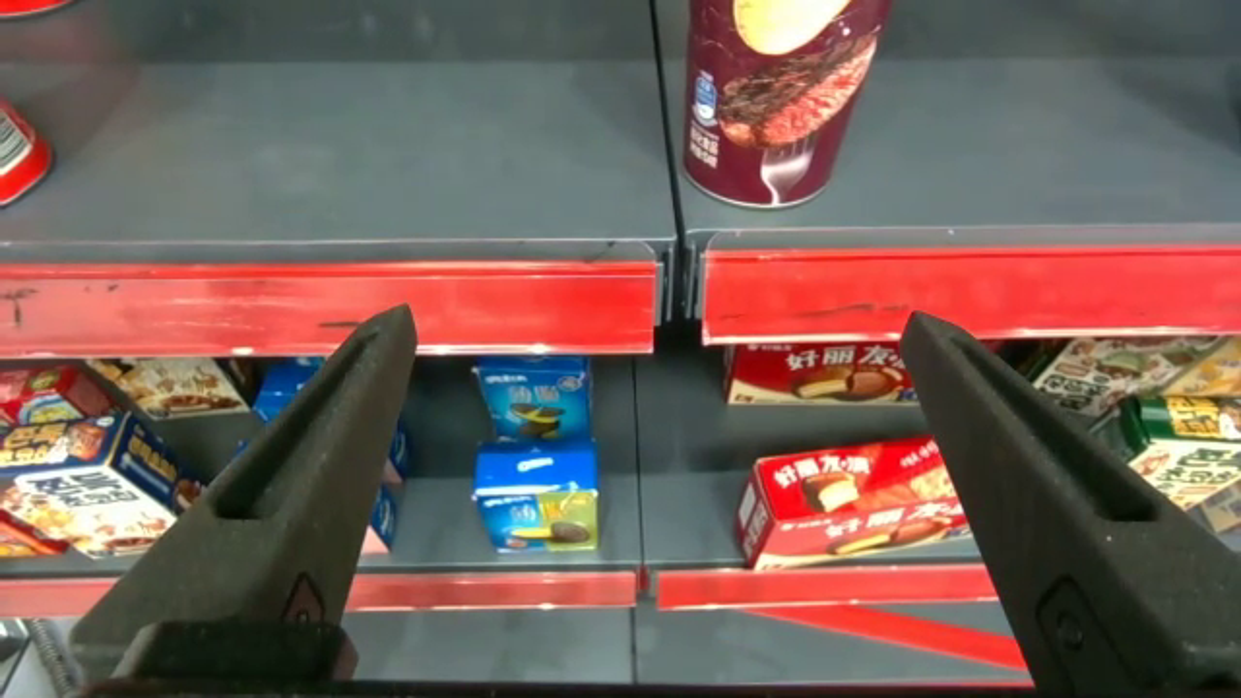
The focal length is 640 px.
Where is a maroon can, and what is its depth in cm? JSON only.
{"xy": [782, 51], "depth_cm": 21.6}
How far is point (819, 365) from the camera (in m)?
0.614
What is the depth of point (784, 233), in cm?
25.8
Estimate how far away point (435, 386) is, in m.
0.671
